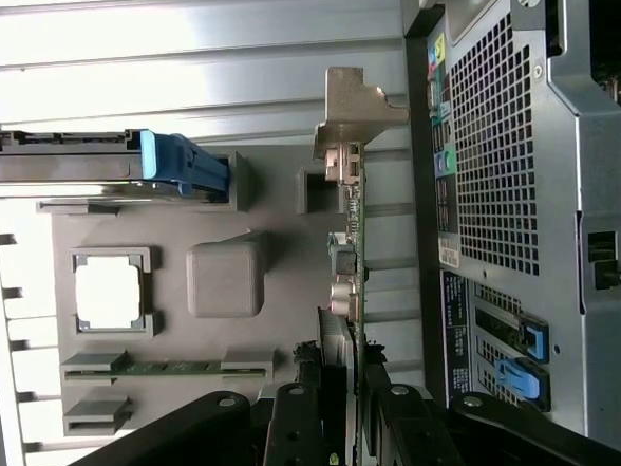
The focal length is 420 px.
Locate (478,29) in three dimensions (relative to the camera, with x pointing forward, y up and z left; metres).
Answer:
(0.204, 0.101, -0.083)

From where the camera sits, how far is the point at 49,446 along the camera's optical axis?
31.8 cm

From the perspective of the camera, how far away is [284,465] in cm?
7.5

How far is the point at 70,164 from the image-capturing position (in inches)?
5.87

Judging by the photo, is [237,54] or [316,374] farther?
[237,54]

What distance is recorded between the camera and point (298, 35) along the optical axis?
29.9 centimetres

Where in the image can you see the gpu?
(349, 260)

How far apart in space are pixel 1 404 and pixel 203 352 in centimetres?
16.3

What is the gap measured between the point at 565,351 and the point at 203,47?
0.288 m

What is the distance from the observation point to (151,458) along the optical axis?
0.079 m

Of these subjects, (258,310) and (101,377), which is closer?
(258,310)

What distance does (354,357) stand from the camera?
137 mm

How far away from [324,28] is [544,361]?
25.4 centimetres

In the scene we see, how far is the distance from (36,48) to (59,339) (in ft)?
0.696

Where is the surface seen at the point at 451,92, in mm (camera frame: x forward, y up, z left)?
(246, 83, -84)

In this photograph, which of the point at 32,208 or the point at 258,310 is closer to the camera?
the point at 258,310

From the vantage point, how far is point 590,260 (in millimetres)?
139

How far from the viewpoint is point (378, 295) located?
310 mm
